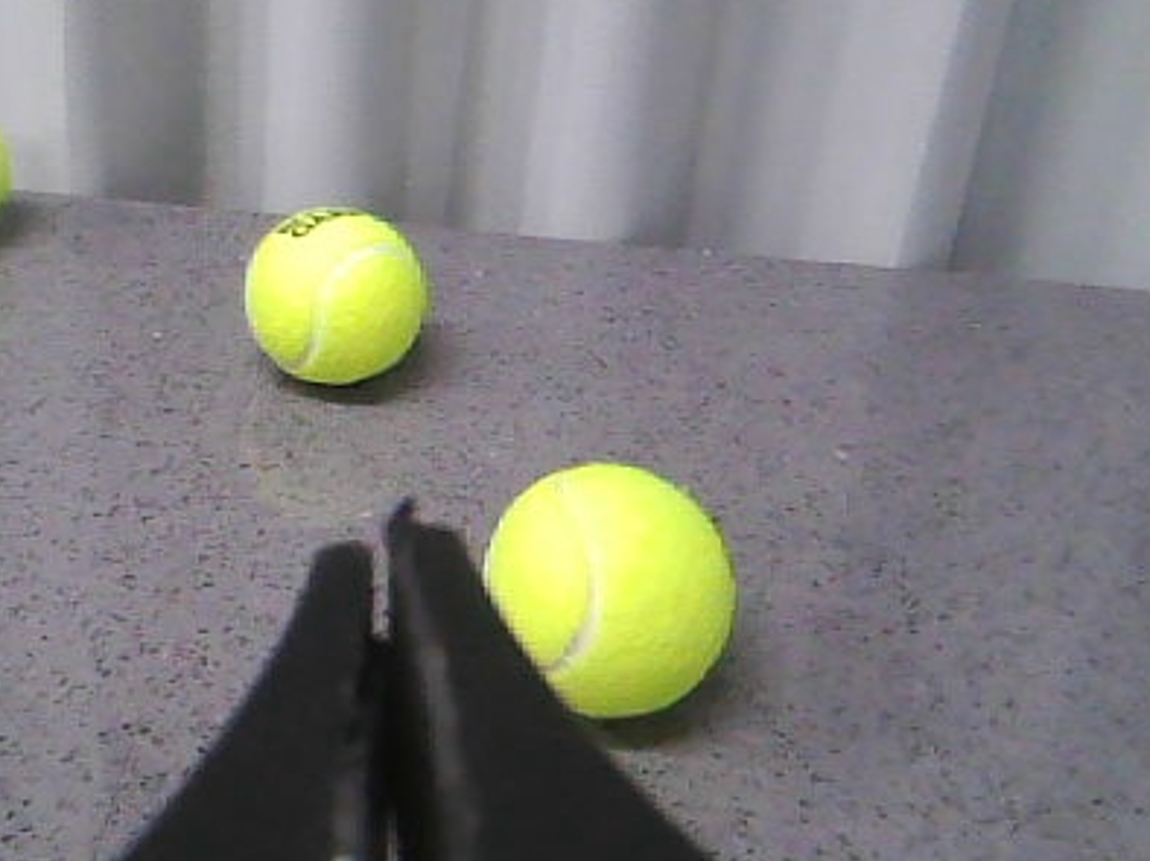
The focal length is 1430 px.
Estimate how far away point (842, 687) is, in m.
0.415
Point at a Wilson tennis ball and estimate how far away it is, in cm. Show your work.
Position in the image: (611, 576)
Opposite edges: (541, 482), (693, 685)
Apparent size = √((693 − 541)² + (685 − 482)²) = 254 px
Physical size ≈ 6.5 cm
Depth = focal length × physical size ÷ apparent size = 1430 × 6.5 ÷ 254 = 36.6 cm
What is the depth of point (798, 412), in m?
0.555
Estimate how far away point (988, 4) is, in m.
0.639
